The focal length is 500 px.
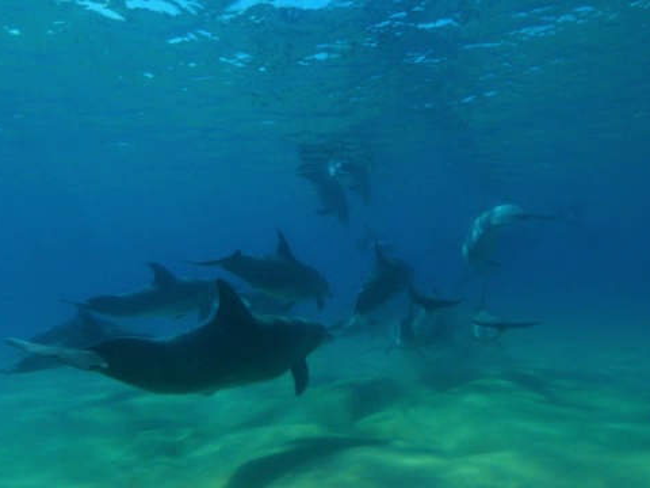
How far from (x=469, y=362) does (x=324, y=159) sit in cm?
2502

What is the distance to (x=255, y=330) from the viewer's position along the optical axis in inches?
174

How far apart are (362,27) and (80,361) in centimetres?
1735

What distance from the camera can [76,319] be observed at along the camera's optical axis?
366 inches

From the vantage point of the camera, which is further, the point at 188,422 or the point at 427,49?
the point at 427,49

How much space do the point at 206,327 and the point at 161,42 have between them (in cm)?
1900

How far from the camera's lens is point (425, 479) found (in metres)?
4.64

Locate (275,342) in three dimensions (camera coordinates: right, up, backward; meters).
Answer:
(-0.47, -0.93, -4.75)

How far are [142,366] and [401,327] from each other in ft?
25.7

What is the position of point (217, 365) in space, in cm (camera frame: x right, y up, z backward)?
(-90, -102, -418)

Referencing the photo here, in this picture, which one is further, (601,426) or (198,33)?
(198,33)

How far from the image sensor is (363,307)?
22.8 feet

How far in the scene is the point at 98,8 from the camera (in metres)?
17.6

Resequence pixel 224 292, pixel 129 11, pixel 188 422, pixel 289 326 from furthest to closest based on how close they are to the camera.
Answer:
pixel 129 11, pixel 188 422, pixel 289 326, pixel 224 292

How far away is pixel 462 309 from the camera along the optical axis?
70.2 feet

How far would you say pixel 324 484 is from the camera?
14.9 feet

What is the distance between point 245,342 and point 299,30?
54.1ft

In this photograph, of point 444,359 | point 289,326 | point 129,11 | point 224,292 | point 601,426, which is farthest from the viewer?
point 129,11

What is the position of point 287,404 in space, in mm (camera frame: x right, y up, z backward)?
(-628, -2696, -8405)

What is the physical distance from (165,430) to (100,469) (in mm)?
1472

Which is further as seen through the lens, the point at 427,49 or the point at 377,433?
the point at 427,49

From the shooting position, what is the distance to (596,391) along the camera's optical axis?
8.66 m

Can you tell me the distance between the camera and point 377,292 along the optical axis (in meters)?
6.95
